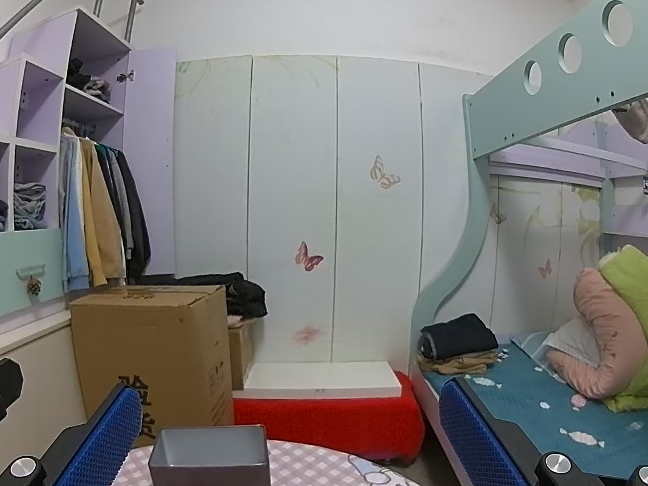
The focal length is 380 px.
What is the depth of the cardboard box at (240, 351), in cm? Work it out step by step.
Physical size: about 28.2 cm
Opposite edges: (238, 390), (242, 322)
Apparent size = sqrt((242 - 238)^2 + (390 - 322)^2) = 68 px
Distance = focal length * physical size / apparent size = 380 * 28.2 / 68 = 157.6 cm
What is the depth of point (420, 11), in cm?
148.4
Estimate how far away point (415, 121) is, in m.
1.569
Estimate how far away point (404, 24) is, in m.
1.506
